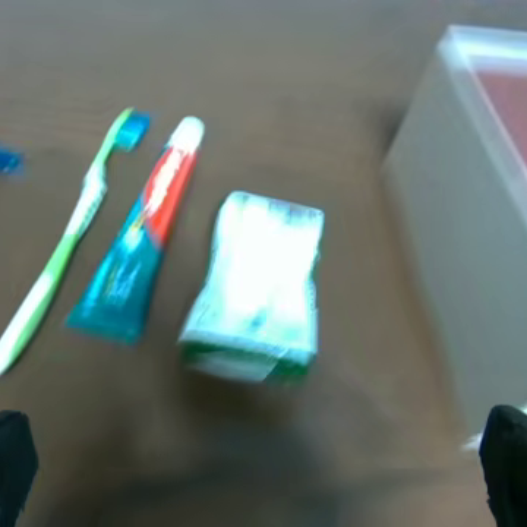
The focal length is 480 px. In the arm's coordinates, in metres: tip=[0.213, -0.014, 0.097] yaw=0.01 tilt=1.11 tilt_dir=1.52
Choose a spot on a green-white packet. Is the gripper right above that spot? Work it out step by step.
Green-white packet: pixel (248, 341)
Spot straight below the gripper: (206, 522)
Gap right in the picture ≈ 0.012 m
Gap up in the picture ≈ 0.063 m
Picture right, in the arm's axes = (cos(yaw), sin(yaw)) = (cos(0.01), sin(0.01)) = (1.000, 0.010)
Picture up, in the arm's axes = (-sin(yaw), cos(yaw)) = (-0.010, 1.000)
Move = gap right * picture right + gap up * picture up = 0.012 * (1.000, 0.010) + 0.063 * (-0.010, 1.000) = (0.011, 0.063) m
Goal = tip + move = (0.213, -0.014) + (0.011, 0.063) = (0.224, 0.049) m
Length of the move = sqrt(0.011^2 + 0.063^2) = 0.064 m
Lined up (within 0.02 m)? 0.064 >= 0.02, so no
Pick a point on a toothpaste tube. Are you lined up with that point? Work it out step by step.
Toothpaste tube: pixel (111, 309)
Spot straight below the gripper: (206, 522)
Gap right in the picture ≈ -0.050 m
Gap up in the picture ≈ 0.087 m
Picture right, in the arm's axes = (cos(yaw), sin(yaw)) = (cos(0.01), sin(0.01)) = (1.000, 0.010)
Picture up, in the arm's axes = (-sin(yaw), cos(yaw)) = (-0.010, 1.000)
Move = gap right * picture right + gap up * picture up = -0.050 * (1.000, 0.010) + 0.087 * (-0.010, 1.000) = (-0.051, 0.086) m
Goal = tip + move = (0.213, -0.014) + (-0.051, 0.086) = (0.162, 0.072) m
Length of the move = sqrt((-0.051)^2 + 0.086^2) = 0.100 m
Lined up (within 0.02 m)? 0.100 >= 0.02, so no
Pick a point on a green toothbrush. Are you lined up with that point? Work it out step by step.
Green toothbrush: pixel (131, 125)
Spot straight below the gripper: (206, 522)
Gap right in the picture ≈ -0.062 m
Gap up in the picture ≈ 0.225 m
Picture right, in the arm's axes = (cos(yaw), sin(yaw)) = (cos(0.01), sin(0.01)) = (1.000, 0.010)
Picture up, in the arm's axes = (-sin(yaw), cos(yaw)) = (-0.010, 1.000)
Move = gap right * picture right + gap up * picture up = -0.062 * (1.000, 0.010) + 0.225 * (-0.010, 1.000) = (-0.064, 0.224) m
Goal = tip + move = (0.213, -0.014) + (-0.064, 0.224) = (0.149, 0.210) m
Length of the move = sqrt((-0.064)^2 + 0.224^2) = 0.233 m
Lined up (within 0.02 m)? 0.233 >= 0.02, so no
